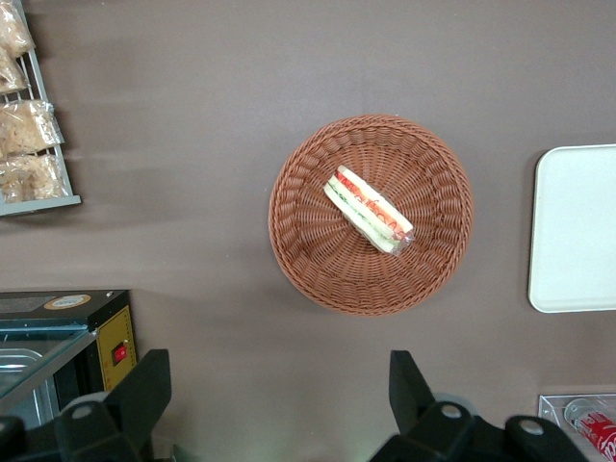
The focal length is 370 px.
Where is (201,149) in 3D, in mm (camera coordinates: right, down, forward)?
(-168, -133, 573)

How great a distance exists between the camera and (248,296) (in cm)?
61.8

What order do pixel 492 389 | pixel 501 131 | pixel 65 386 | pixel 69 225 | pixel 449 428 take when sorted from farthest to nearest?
pixel 492 389, pixel 69 225, pixel 501 131, pixel 65 386, pixel 449 428

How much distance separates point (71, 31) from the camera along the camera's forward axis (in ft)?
1.782

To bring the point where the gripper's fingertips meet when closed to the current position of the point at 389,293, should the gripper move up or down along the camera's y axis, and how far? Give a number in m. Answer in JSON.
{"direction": "down", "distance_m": 0.037}

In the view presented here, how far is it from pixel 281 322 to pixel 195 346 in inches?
6.06

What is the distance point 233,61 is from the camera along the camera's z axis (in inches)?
21.55

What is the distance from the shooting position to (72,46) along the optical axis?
547 mm

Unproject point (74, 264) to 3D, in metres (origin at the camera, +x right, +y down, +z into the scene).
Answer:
(-0.390, 0.046, 0.612)

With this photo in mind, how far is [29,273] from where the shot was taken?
2.023 feet

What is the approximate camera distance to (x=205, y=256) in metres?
0.606

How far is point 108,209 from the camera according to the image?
59.4 cm

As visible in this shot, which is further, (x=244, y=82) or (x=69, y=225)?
(x=69, y=225)

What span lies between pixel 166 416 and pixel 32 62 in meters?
0.605

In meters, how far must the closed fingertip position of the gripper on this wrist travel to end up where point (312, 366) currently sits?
0.507

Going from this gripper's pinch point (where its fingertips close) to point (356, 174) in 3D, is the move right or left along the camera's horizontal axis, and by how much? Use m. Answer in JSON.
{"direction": "right", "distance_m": 0.081}

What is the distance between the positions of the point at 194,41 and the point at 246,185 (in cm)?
22.0

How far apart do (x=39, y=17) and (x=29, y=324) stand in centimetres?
43.7

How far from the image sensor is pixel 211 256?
1.988 ft

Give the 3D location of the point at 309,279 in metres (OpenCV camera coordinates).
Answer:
(-0.002, 0.066, 0.571)

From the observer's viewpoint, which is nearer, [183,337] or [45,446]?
[45,446]

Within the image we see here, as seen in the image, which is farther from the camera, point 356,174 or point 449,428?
point 356,174

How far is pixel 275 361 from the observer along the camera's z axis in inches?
25.18

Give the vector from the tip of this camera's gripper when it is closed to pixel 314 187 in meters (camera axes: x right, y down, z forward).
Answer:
(0.018, -0.127, 0.407)

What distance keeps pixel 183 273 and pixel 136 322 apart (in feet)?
0.403

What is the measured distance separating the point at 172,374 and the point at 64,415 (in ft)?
1.982

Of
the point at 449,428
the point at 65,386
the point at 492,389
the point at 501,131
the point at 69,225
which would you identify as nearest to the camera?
the point at 449,428
